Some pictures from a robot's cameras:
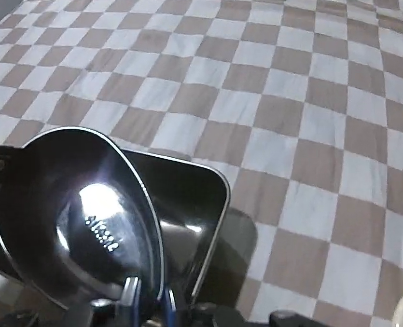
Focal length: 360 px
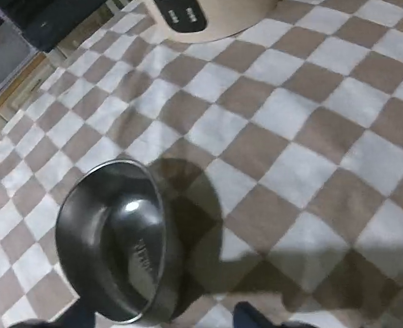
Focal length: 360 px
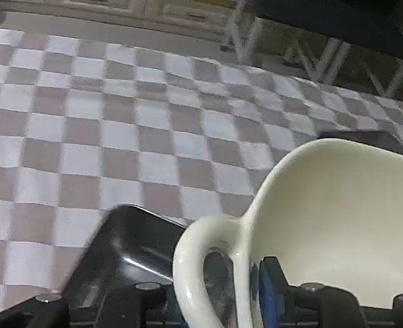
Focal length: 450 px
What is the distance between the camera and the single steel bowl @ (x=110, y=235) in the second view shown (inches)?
8.6 inches

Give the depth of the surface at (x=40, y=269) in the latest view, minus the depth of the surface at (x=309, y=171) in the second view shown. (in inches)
4.3 inches

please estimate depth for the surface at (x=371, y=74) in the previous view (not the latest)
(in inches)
9.7 inches

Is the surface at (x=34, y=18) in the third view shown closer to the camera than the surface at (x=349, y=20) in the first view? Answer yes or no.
no

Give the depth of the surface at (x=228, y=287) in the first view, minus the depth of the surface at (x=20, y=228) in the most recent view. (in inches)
-5.3 inches

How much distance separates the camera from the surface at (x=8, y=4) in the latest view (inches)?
75.2 inches

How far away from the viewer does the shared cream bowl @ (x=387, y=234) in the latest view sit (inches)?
8.1 inches

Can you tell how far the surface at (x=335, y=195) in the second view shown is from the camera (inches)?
8.2 inches

